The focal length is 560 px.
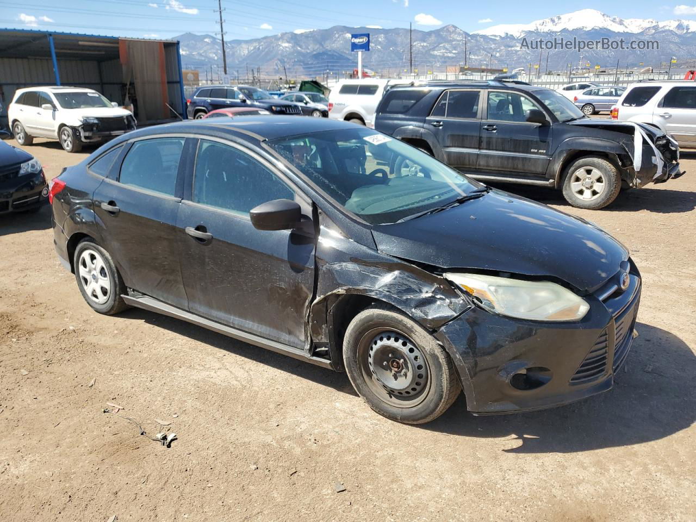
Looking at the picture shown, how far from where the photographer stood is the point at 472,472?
110 inches

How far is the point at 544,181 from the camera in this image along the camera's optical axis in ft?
29.1

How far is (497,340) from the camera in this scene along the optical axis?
8.93ft

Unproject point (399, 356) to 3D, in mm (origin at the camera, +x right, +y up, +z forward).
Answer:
(283, -519, 3043)

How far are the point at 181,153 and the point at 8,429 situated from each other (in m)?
2.04

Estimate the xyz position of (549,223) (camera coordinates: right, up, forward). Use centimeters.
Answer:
(125, 23, 346)

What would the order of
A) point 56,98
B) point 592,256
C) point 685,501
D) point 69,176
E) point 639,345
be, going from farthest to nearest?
point 56,98 → point 69,176 → point 639,345 → point 592,256 → point 685,501

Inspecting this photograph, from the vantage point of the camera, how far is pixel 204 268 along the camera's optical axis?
147 inches

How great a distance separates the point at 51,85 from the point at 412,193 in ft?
97.0

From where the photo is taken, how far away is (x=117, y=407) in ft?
11.3

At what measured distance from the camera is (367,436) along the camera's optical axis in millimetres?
3104

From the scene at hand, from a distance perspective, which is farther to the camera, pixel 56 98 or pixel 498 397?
pixel 56 98

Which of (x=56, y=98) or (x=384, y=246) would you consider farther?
(x=56, y=98)

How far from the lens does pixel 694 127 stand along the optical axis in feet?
43.0

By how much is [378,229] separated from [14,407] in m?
2.52

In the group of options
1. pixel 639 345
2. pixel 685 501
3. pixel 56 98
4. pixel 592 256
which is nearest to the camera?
pixel 685 501

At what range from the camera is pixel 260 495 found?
2678 mm

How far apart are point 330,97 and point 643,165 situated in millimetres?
13388

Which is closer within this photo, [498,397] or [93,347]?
[498,397]

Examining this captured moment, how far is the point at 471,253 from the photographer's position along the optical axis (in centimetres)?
294

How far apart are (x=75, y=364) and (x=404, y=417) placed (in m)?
2.45

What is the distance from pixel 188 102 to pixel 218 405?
2445 centimetres

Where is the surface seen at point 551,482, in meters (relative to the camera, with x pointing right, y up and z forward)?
(0.98, -1.07, 2.70)
